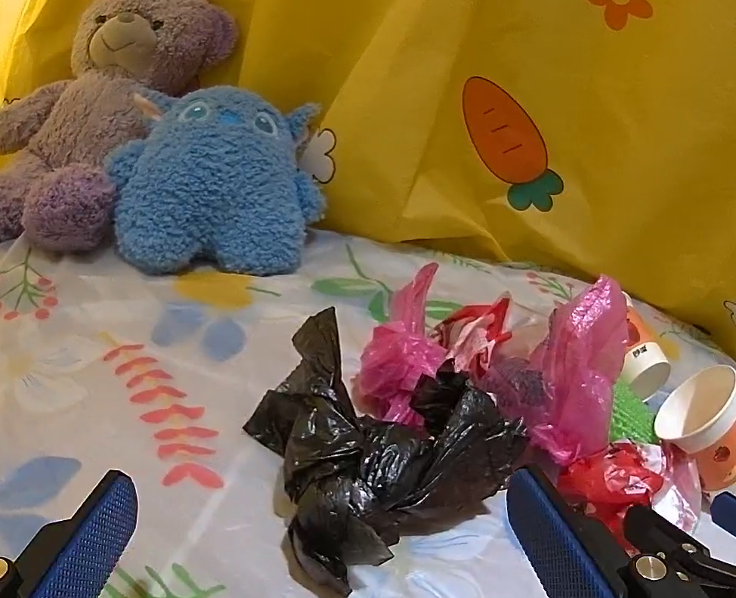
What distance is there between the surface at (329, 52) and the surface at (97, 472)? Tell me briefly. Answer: Looks like 0.432 metres.
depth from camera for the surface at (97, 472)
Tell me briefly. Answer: 0.178 metres.
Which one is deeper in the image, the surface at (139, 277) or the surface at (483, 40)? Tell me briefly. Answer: The surface at (483, 40) lies farther out.
